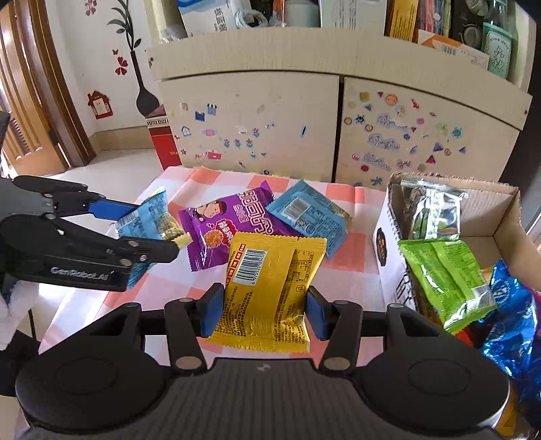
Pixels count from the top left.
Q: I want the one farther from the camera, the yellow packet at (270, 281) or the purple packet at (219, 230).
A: The purple packet.
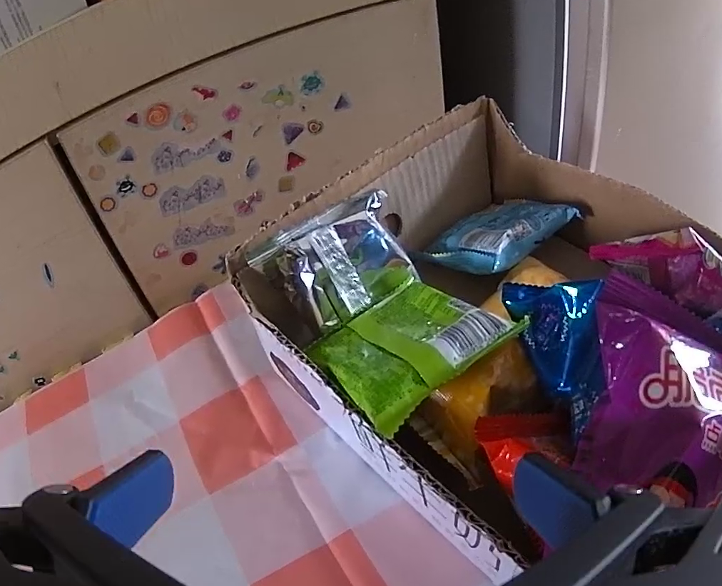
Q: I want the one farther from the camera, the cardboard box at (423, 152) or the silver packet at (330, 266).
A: The cardboard box.
